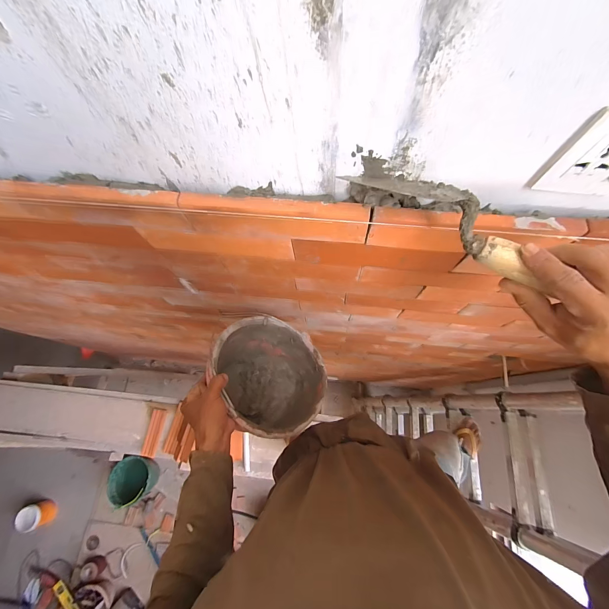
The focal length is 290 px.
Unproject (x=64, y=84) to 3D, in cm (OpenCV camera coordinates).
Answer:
(-21.7, -20.0, 26.4)

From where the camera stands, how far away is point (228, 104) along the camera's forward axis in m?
0.262

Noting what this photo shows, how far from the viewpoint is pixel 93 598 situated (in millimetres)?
1825

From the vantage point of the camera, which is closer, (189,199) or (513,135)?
(513,135)

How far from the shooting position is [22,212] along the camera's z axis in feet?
1.355

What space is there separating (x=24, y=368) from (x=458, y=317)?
2192 millimetres

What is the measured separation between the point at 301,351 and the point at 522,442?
87.7 cm

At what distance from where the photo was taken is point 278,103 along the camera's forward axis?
0.837 ft

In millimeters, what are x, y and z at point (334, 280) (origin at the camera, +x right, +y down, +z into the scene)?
(55, -43, 517)

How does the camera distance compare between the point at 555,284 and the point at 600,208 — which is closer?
the point at 555,284

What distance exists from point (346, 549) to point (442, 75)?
370 millimetres

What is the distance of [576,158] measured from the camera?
25.9 centimetres

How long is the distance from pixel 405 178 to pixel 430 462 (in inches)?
15.10

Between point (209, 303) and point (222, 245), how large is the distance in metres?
0.330

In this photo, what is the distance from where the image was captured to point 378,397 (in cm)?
210.3

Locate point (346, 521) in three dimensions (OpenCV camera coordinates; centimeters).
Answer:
(3.6, 18.7, 24.9)

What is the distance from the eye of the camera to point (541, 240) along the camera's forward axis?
30.9 centimetres

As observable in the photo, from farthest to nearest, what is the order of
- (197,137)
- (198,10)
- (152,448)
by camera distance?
(152,448)
(197,137)
(198,10)

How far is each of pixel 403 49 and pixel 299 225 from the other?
19.4cm

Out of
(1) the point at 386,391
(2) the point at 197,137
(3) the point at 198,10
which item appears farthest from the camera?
(1) the point at 386,391

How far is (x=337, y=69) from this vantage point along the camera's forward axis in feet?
0.731

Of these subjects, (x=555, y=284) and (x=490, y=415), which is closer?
(x=555, y=284)

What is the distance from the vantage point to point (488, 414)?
1.388 metres
